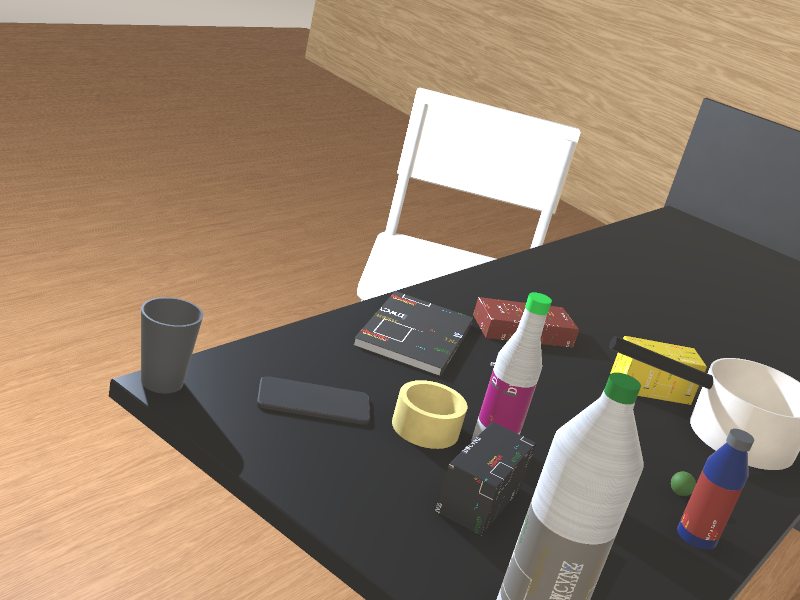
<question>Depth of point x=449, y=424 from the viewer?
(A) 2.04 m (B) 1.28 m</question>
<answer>B</answer>
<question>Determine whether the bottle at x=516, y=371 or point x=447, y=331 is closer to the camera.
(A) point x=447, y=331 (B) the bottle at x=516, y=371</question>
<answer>B</answer>
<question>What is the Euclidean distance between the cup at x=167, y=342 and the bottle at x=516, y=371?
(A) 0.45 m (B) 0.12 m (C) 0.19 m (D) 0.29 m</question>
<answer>A</answer>
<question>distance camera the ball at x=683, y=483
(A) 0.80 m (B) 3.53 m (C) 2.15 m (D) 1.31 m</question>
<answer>D</answer>
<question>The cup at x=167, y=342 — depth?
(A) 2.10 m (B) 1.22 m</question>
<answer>B</answer>
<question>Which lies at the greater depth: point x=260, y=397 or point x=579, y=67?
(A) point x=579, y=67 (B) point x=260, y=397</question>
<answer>A</answer>
